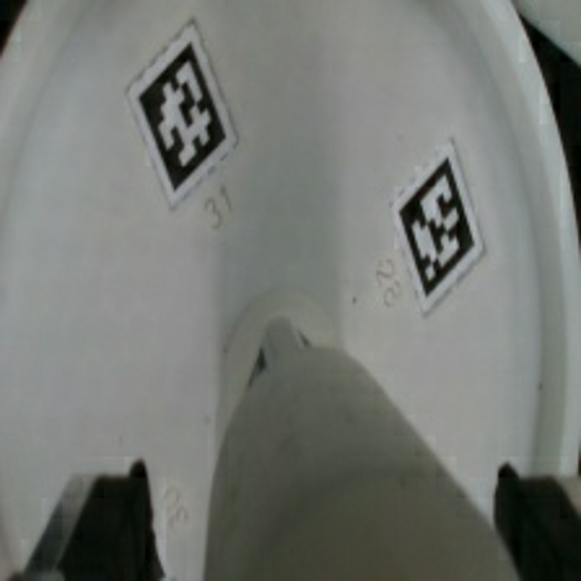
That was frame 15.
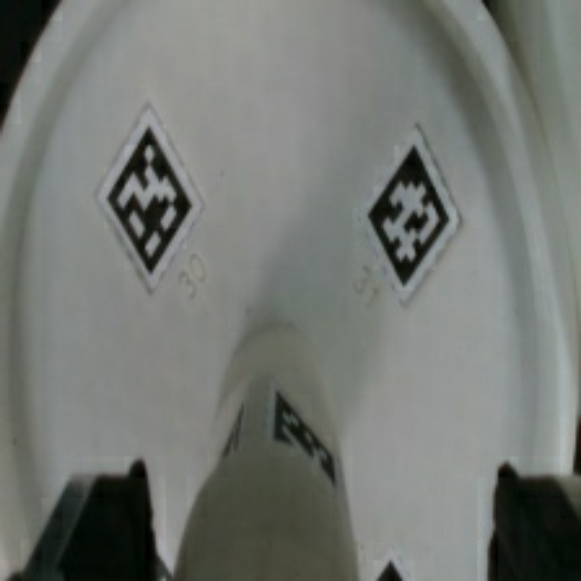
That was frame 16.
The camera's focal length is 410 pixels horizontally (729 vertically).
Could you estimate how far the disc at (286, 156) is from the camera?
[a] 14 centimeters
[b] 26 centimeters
[a]
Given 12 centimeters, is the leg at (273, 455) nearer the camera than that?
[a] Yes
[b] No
[a]
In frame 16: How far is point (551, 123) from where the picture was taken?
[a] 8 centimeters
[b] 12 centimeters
[b]
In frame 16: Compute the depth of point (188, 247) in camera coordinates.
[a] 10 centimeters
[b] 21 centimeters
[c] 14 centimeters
[c]
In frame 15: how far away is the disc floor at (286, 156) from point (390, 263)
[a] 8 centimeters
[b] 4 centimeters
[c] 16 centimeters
[b]
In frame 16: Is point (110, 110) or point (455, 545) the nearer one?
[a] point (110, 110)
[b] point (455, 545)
[a]
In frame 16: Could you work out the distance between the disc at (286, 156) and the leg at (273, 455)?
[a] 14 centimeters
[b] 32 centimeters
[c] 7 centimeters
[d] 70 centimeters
[c]
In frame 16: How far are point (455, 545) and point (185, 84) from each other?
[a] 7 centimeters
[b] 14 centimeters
[b]
